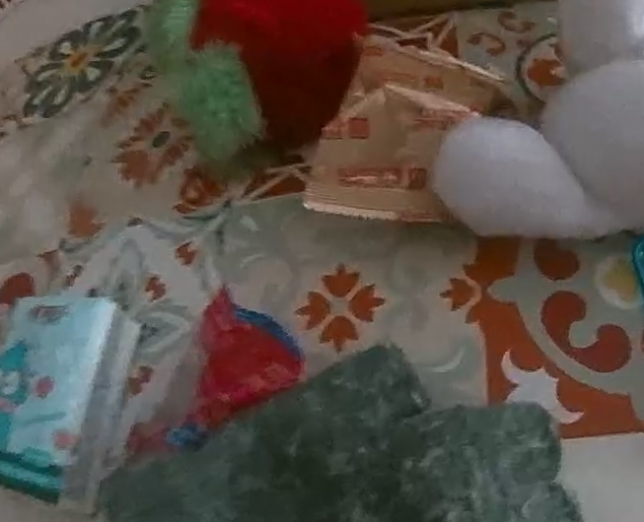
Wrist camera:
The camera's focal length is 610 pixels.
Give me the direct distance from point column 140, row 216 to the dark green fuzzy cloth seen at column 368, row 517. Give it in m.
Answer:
0.172
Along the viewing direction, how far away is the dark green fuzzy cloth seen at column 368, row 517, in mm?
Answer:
132
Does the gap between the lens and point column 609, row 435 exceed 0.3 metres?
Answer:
No
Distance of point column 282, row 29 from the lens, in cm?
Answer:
20.7
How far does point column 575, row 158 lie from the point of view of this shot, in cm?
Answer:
16.2
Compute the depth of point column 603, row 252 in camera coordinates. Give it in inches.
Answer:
7.1
